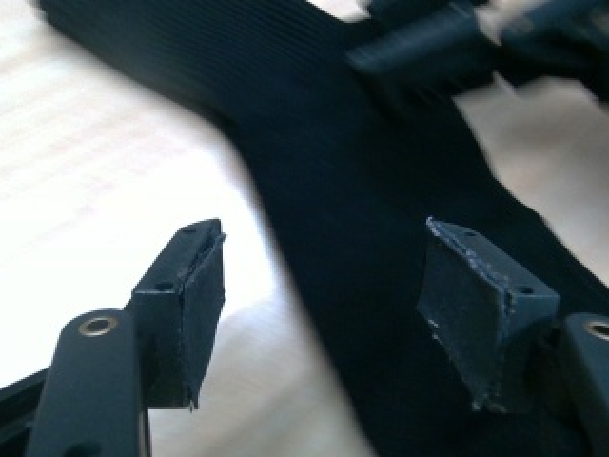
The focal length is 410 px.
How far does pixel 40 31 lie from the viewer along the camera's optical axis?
16.7 cm

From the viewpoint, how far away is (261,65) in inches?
6.70

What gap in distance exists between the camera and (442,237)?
0.09 metres

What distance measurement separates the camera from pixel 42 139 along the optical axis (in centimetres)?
14.1

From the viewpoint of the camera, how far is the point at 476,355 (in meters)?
0.08

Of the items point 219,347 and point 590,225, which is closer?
point 219,347

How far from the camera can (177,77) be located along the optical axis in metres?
0.16

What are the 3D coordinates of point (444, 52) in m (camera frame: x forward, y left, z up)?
(0.117, -0.039, 0.049)

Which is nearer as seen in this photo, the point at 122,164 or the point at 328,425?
the point at 328,425

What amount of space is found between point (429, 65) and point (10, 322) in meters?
0.14

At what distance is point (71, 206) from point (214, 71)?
0.253ft

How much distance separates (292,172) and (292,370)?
2.64 inches

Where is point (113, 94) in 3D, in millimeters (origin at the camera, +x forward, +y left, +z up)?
(155, 74, 52)

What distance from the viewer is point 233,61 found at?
16.9cm

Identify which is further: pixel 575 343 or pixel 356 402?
pixel 356 402

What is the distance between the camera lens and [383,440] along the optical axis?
0.09 metres

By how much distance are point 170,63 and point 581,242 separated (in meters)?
0.17
